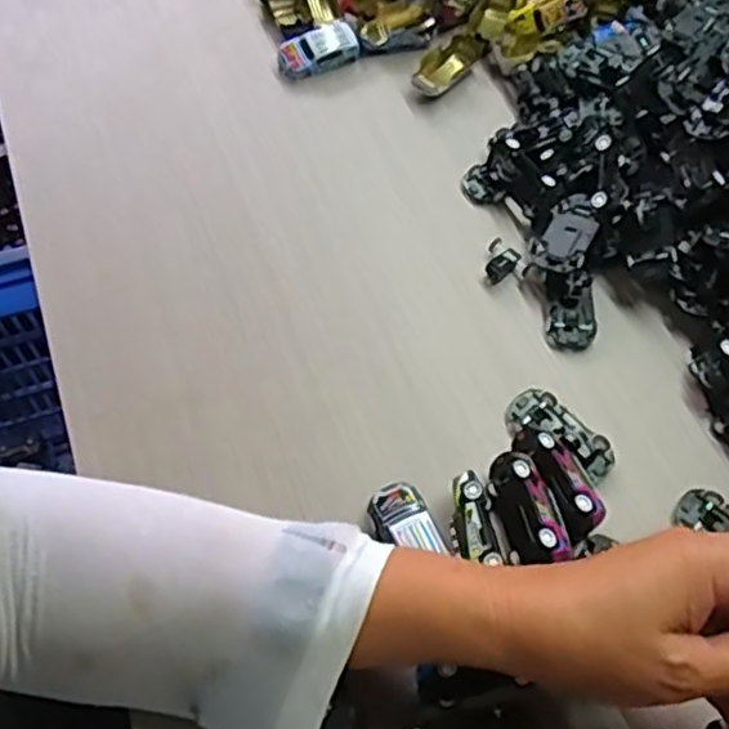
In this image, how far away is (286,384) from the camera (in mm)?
444

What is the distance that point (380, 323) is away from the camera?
1.529ft

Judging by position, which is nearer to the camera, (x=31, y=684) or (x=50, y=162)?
(x=31, y=684)

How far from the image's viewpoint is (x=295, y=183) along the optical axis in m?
0.515

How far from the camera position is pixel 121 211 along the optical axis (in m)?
0.514

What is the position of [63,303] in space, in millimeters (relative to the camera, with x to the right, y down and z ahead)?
(-182, -37, 481)

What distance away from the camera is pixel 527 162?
1.634 ft

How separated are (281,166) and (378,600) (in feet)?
1.019

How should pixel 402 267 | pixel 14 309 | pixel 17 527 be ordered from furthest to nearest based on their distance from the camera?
pixel 14 309, pixel 402 267, pixel 17 527

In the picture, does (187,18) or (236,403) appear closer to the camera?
(236,403)

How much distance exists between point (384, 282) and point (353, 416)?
92mm

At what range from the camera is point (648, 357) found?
465 mm

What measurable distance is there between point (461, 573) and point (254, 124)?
0.348 meters

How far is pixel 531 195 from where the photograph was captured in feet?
1.637

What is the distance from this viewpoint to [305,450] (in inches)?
16.93

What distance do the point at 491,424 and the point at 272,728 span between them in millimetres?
193

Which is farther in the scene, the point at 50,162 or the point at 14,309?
the point at 14,309

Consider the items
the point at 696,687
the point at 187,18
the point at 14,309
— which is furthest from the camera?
the point at 14,309

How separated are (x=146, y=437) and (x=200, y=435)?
30mm

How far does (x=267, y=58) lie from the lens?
22.39 inches

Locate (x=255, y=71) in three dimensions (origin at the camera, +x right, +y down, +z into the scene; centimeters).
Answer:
(-7.7, -20.9, 56.0)

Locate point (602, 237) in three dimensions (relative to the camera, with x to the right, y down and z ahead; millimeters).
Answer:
(145, -78, 477)

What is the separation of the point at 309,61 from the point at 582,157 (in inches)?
8.10
